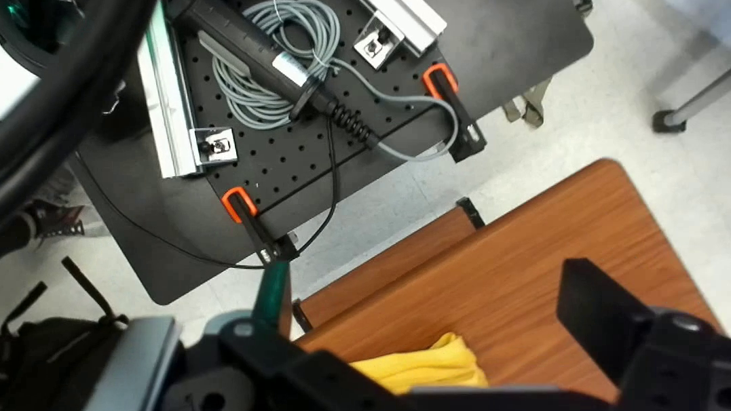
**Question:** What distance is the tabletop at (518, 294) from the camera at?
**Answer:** Around 52.9 cm.

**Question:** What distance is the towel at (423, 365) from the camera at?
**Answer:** Around 51.8 cm.

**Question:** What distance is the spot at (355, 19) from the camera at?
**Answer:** Around 55.2 cm.

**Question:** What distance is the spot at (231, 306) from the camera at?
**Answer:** Around 129.6 cm.

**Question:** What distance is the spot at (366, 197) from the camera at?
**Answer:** Around 124.2 cm.

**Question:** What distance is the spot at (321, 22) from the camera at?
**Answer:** Around 52.9 cm.

